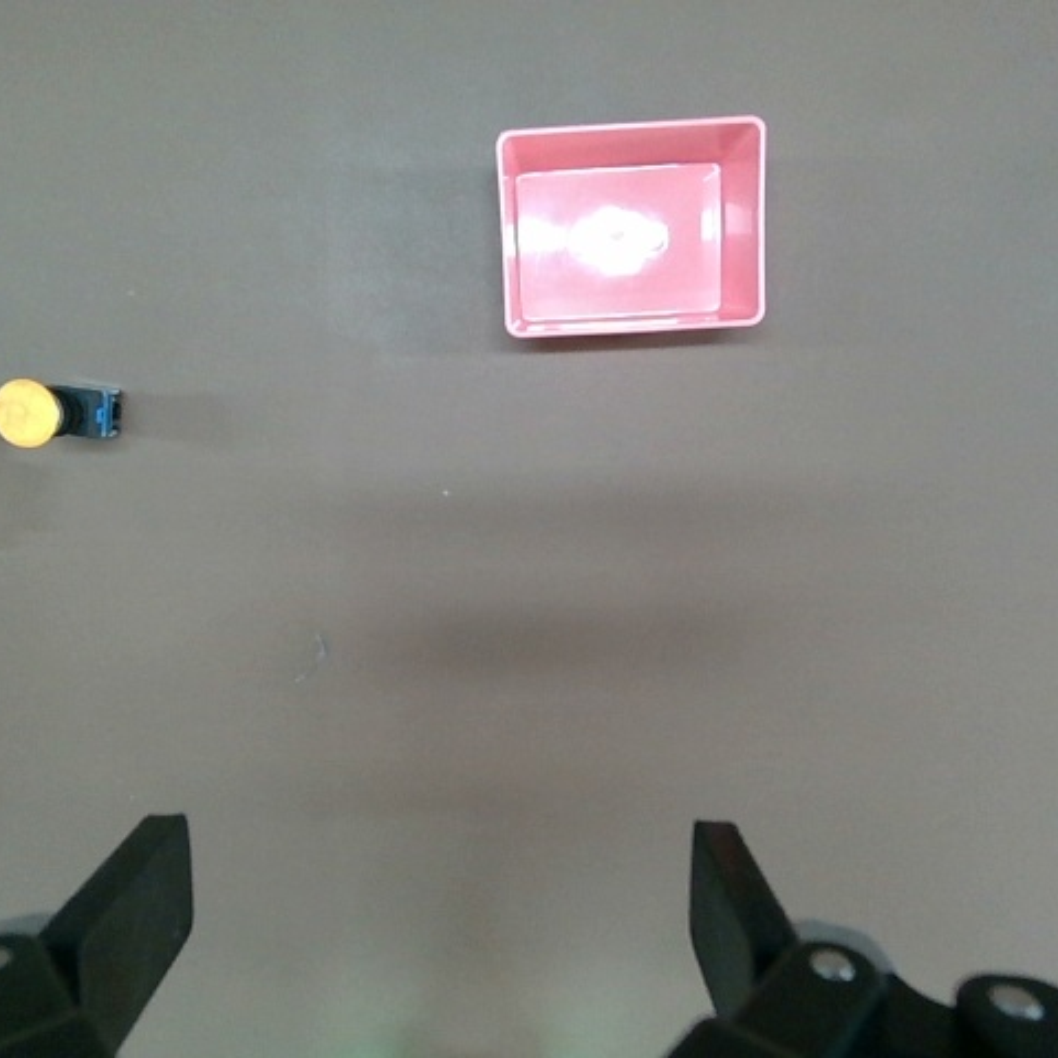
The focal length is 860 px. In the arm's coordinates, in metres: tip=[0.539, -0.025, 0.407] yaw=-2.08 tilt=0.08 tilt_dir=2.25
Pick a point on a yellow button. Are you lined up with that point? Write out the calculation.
Yellow button: at (27, 413)
Going straight down, the gripper lands at: (500, 507)
Gap right in the picture ~ -0.267 m
Gap up in the picture ~ 0.070 m
Picture right, in the arm's axes = (cos(yaw), sin(yaw)) = (cos(-2.08), sin(-2.08)) = (-0.487, -0.873)
Picture up, in the arm's axes = (-sin(yaw), cos(yaw)) = (0.873, -0.487)
Move = gap right * picture right + gap up * picture up = -0.267 * (-0.487, -0.873) + 0.070 * (0.873, -0.487) = (0.191, 0.199) m
Goal = tip + move = (0.539, -0.025) + (0.191, 0.199) = (0.730, 0.174) m
Length of the move = sqrt(0.191**2 + 0.199**2) = 0.276 m
Lined up (within 0.02 m)? 0.276 >= 0.02, so no
